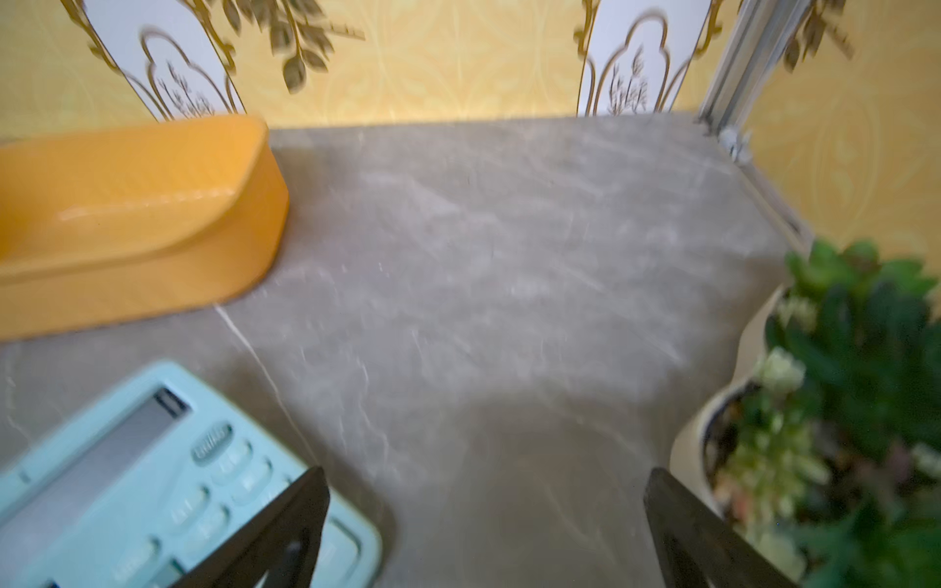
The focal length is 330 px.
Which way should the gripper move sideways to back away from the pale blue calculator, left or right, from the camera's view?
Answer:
right
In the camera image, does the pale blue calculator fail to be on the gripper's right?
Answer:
yes
